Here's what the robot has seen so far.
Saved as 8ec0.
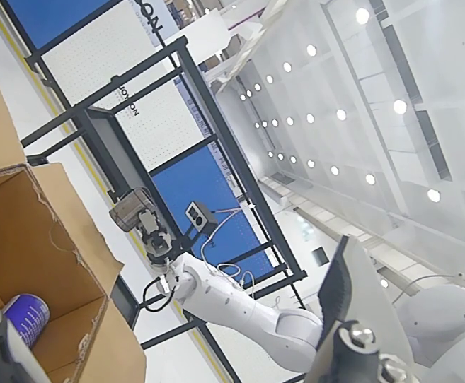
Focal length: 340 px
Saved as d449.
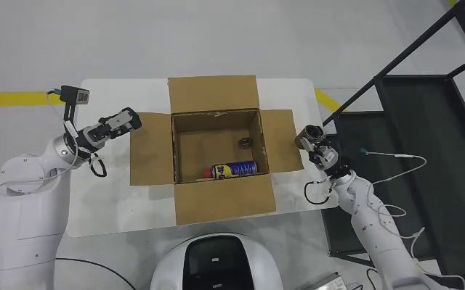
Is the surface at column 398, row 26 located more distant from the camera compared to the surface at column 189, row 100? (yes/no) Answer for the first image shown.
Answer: Yes.
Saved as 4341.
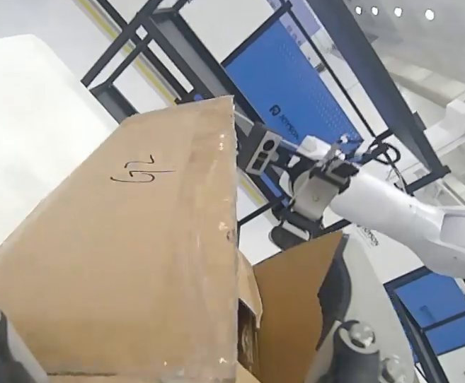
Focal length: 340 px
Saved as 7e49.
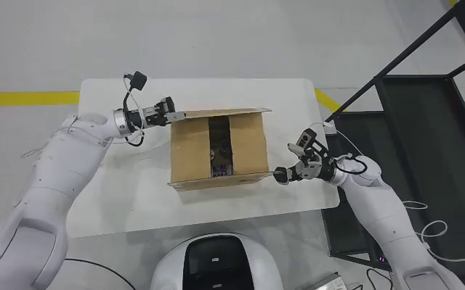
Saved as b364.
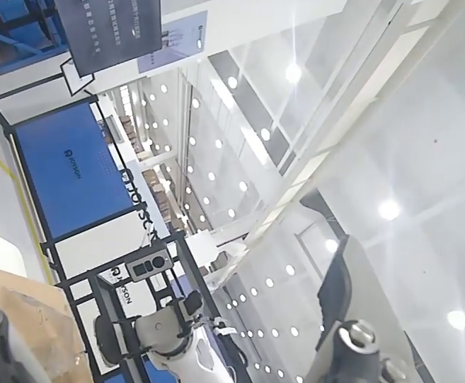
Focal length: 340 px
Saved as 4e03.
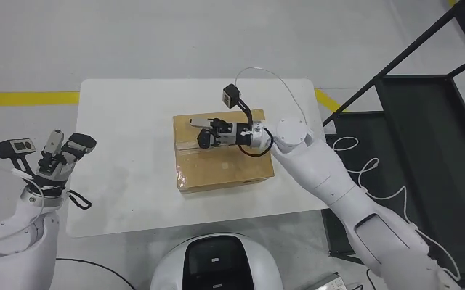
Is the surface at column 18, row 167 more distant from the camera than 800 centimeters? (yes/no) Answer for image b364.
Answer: No.
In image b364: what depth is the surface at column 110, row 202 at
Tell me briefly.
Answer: 333 centimeters from the camera.
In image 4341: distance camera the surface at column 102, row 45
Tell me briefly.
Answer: About 239 centimeters.
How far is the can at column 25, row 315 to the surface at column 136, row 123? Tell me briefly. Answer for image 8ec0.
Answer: About 279 centimeters apart.
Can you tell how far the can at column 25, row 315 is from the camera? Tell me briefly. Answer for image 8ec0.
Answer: Somewhere near 40 centimeters.
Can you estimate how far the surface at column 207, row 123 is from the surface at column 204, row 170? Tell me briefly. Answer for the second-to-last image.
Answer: About 97 centimeters.
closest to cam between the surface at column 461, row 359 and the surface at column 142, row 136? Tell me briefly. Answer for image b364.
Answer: The surface at column 461, row 359 is closer to the camera.
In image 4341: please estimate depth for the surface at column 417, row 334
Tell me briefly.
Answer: 163 centimeters.
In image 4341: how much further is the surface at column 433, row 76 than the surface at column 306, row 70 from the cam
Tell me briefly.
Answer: The gap is 327 centimeters.
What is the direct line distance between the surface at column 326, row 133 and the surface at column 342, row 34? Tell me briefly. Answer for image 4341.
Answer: Around 220 centimeters.
